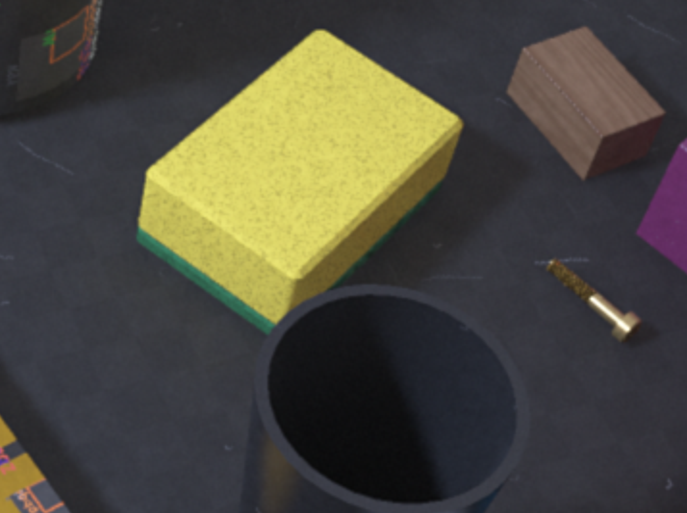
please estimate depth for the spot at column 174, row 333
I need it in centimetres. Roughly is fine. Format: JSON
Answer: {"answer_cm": 58}
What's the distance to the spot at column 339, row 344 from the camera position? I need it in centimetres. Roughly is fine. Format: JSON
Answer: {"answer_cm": 47}
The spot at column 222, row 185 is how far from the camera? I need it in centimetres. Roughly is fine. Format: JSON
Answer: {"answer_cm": 58}
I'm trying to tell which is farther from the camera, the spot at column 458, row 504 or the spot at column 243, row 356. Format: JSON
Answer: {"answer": "spot at column 243, row 356"}
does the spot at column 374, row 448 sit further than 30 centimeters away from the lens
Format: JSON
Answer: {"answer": true}
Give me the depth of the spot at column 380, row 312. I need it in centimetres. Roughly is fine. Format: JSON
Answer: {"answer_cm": 47}
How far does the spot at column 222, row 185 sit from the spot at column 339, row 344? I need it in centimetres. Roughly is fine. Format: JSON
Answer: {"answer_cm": 12}
